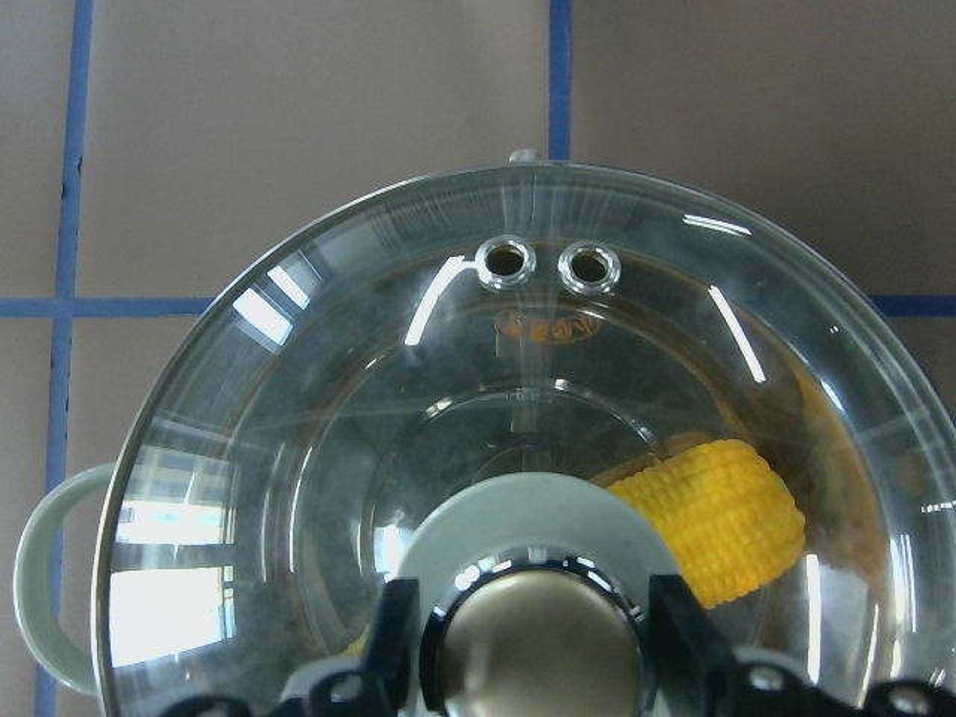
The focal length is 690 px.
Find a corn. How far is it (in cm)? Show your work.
Position in the image: (725, 514)
Endpoints: (673, 457), (771, 579)
Apparent span = sqrt((771 - 673)^2 + (579 - 457)^2) = 156 px
True span: about 4.9 cm
Distance from the camera = focal length * true span / apparent span = 690 * 4.9 / 156 = 21.7 cm
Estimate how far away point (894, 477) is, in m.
0.189
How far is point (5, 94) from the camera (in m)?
0.348
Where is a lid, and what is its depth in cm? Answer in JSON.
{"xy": [390, 377], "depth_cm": 24.0}
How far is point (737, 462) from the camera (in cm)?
23.2
